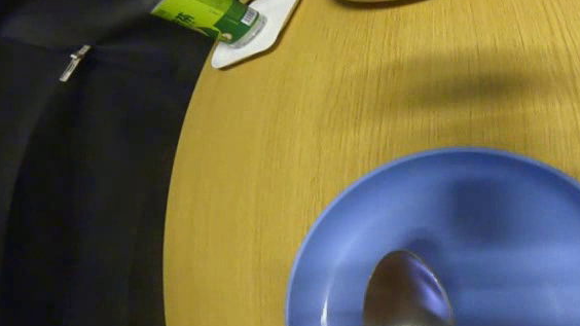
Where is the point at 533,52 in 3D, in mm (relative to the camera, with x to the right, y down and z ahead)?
(142, -95, 169)

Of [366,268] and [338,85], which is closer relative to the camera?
[366,268]

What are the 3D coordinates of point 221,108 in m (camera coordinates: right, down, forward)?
(-0.089, -0.080, 0.417)

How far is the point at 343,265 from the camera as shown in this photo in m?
0.196

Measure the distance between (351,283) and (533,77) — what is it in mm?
187

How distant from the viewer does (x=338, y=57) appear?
0.971 ft

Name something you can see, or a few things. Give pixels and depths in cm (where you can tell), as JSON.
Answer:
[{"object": "blue plate", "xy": [573, 297], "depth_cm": 10.1}, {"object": "tabletop", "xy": [573, 92], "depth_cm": 14.2}, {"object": "spoon", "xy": [408, 317]}]

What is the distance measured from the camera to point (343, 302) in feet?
0.621

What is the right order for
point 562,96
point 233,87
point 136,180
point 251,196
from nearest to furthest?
1. point 562,96
2. point 251,196
3. point 233,87
4. point 136,180

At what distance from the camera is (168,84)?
807mm

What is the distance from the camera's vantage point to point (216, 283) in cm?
31.8

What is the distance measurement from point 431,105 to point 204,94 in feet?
1.161

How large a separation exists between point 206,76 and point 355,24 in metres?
0.266

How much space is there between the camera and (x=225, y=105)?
41.1cm

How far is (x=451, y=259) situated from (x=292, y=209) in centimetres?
13.8

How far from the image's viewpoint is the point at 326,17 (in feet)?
1.125

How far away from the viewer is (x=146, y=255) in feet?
2.273

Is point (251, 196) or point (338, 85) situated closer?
point (338, 85)
